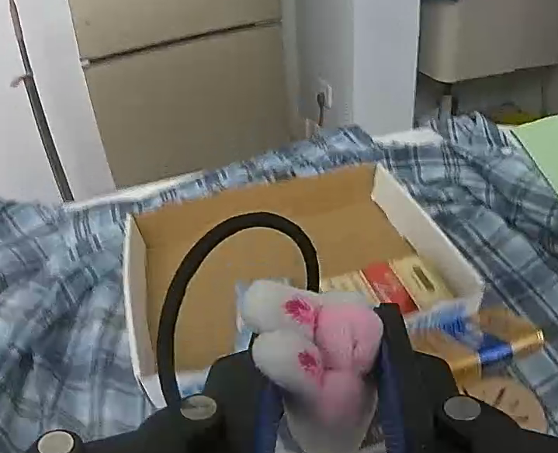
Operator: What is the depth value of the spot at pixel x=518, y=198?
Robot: 39.8 centimetres
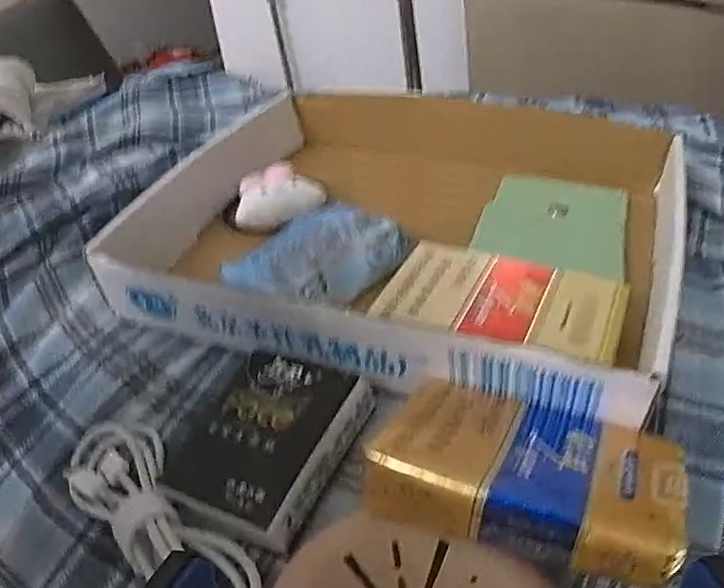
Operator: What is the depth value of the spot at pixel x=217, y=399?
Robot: 19.4 centimetres
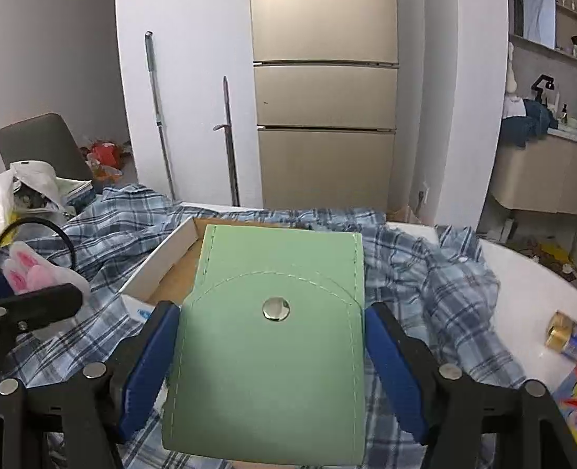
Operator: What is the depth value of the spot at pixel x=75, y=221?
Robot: 45.9 centimetres
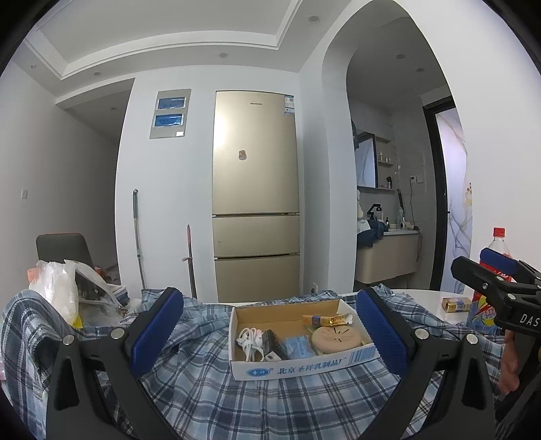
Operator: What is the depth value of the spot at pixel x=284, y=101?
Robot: 120.4 centimetres
